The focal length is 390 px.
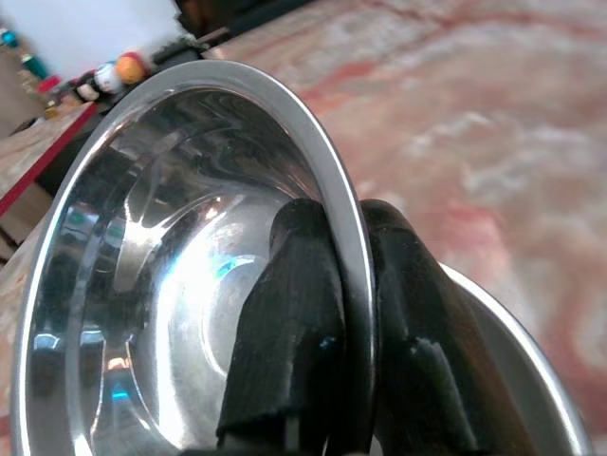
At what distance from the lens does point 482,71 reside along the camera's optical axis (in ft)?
1.09

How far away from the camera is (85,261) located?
15.3cm

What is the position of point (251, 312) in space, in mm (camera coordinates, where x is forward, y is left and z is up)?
(61, 8, -14)

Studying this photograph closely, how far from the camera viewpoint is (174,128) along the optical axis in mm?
132

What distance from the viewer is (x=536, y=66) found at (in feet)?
0.99

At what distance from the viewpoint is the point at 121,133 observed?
5.25 inches

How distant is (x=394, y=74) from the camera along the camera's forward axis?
0.40 m

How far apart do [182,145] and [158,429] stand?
0.342 ft

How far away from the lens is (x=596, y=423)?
129 millimetres

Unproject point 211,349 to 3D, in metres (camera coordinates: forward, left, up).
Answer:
(0.143, 0.034, -0.047)

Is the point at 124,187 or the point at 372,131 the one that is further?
the point at 372,131

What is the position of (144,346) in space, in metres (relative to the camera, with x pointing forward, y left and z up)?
(0.153, 0.063, -0.049)

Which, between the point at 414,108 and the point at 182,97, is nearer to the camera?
the point at 182,97

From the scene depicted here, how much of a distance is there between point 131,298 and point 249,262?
5.6 centimetres

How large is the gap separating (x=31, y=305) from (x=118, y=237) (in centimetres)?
4.0

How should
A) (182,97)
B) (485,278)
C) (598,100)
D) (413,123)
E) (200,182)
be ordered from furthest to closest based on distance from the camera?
(413,123) → (598,100) → (485,278) → (200,182) → (182,97)

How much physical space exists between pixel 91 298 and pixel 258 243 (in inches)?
2.95

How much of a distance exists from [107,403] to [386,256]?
13.5cm

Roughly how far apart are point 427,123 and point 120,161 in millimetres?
249

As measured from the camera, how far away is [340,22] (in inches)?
24.48

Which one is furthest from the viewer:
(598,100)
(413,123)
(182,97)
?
(413,123)

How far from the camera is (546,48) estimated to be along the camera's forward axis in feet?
1.03

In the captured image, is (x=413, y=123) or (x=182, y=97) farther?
(x=413, y=123)
